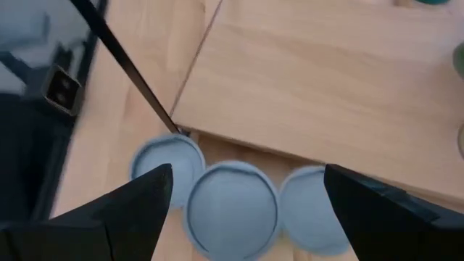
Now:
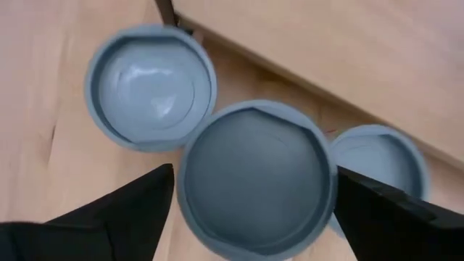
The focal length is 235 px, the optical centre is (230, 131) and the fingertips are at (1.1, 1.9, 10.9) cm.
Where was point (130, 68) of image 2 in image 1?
[152, 161]
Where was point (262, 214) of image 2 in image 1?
[234, 233]
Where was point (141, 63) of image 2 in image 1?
[158, 157]
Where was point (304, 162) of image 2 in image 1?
[261, 193]
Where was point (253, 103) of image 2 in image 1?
[221, 163]
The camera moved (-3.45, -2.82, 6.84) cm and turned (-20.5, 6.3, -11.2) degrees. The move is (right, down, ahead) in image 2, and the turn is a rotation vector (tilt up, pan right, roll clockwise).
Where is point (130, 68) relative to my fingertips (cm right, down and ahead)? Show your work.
Match in image 1: (152, 161)
Lens distortion: small
Corrected for the turn = (152, 161) rotated by (20.5, -6.3, 11.2) degrees = (123, 56)
Disparity in y = 56 - 68 = -12 px
Pixels from centre = 56 - 131 = -75 px
Depth = (focal length * move down - pixels from centre * move ahead) / disparity = (235 * (-2.82) - (-75) * 6.84) / (-12) = (-662.7 - (-513)) / (-12) = -149.7 / (-12) = 12.5 cm
Right of the camera = (x - centre x) * depth / focal length = (130 - 230) * 12.5 / 235 = -5.3 cm
Down from the camera = (y - centre y) * depth / focal length = (68 - 131) * 12.5 / 235 = -3.4 cm
From the fingertips = (right, down, depth) - fingertips = (-5.3, -3.4, 12.5) - (1.1, 1.9, 10.9) = (-6.4, -5.3, 1.6) cm
Is that point where the fingertips would close? no
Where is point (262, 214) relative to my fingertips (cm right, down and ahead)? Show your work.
Match in image 1: (234, 233)
Lens distortion: small
Corrected for the turn = (234, 233) rotated by (20.5, -6.3, 11.2) degrees = (198, 140)
Disparity in y = 140 - 214 = -74 px
Pixels from centre = 140 - 131 = 9 px
Depth = (focal length * move down - pixels from centre * move ahead) / disparity = (235 * (-2.82) - 9 * 6.84) / (-74) = (-662.7 - 61.56) / (-74) = -724.26 / (-74) = 9.8 cm
Right of the camera = (x - centre x) * depth / focal length = (262 - 230) * 9.8 / 235 = 1.3 cm
Down from the camera = (y - centre y) * depth / focal length = (214 - 131) * 9.8 / 235 = 3.5 cm
From the fingertips = (right, down, depth) - fingertips = (1.3, 3.5, 9.8) - (1.1, 1.9, 10.9) = (0.2, 1.6, -1.1) cm
Is that point where the fingertips would close? maybe
